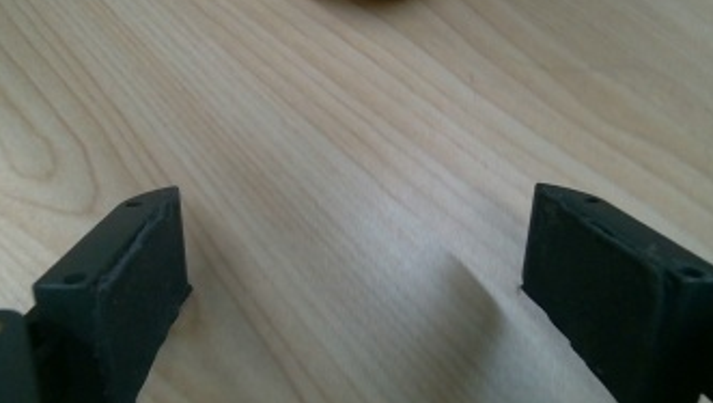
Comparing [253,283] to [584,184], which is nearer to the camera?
[253,283]

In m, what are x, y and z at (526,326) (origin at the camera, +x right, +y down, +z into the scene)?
(0.039, 0.029, 0.113)

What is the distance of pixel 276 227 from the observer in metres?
0.110

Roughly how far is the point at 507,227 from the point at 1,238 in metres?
0.118

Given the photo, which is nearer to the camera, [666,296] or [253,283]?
[666,296]

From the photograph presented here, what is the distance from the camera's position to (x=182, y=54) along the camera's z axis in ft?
0.408

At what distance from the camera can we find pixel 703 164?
0.473ft

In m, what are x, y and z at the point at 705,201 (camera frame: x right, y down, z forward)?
(0.097, 0.000, 0.139)

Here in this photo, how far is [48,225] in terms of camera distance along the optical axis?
0.099 meters

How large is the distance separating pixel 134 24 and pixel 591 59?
141 mm

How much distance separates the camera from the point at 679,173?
0.141 metres

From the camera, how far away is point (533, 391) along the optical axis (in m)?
0.107

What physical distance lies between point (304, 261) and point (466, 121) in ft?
0.202

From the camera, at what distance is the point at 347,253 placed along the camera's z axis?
0.364 ft

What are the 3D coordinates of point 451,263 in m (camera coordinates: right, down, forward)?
(0.022, 0.015, 0.115)

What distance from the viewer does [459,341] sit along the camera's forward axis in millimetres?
108

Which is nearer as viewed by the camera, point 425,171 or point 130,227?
point 130,227

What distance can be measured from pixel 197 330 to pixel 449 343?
0.180 ft

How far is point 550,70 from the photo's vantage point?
14.8 centimetres

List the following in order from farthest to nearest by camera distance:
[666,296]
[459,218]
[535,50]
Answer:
[535,50] > [459,218] > [666,296]

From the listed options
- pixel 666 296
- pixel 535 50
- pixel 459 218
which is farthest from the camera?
pixel 535 50
